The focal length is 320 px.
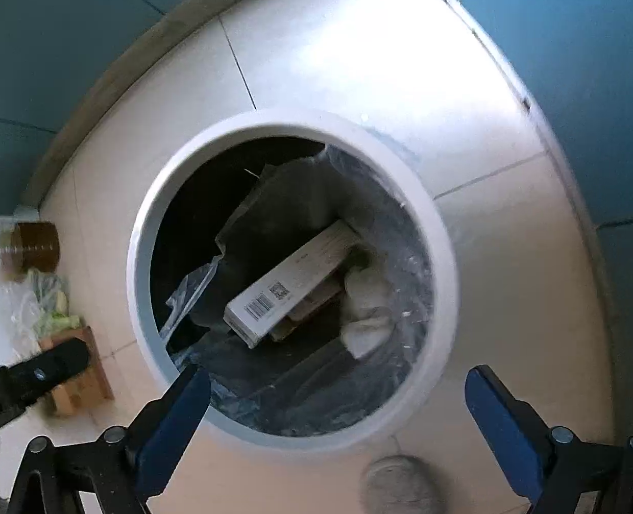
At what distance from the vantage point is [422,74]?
391mm

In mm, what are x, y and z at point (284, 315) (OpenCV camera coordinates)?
(-32, 58, 307)

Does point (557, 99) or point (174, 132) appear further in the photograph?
point (174, 132)

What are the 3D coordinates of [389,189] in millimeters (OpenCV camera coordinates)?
(40, -38, 169)

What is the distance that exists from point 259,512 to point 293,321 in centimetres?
48.5

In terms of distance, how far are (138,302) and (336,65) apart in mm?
431

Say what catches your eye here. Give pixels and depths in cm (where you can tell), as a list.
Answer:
- clear plastic bag [406, 259]
- barcode [259, 306]: 29.6 cm
- round white-rimmed bin [442, 259]: 14.5 cm
- grey slipper [404, 501]: 34.9 cm
- crumpled white tissue [365, 310]: 37.2 cm

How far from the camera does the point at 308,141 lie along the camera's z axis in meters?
0.201

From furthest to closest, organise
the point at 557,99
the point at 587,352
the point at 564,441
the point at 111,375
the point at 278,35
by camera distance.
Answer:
the point at 111,375 > the point at 278,35 > the point at 587,352 > the point at 557,99 > the point at 564,441

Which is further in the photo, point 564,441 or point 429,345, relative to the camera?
point 429,345

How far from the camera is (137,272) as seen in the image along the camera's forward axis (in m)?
0.223

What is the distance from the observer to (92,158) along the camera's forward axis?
60.9cm

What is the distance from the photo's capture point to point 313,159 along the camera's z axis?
0.213 metres

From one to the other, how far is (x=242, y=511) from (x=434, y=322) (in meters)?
0.656

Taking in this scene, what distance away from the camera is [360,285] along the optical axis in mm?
382

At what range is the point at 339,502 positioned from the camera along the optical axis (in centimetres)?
43.2

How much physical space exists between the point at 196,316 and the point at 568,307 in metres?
0.465

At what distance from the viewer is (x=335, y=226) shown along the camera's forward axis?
380 millimetres
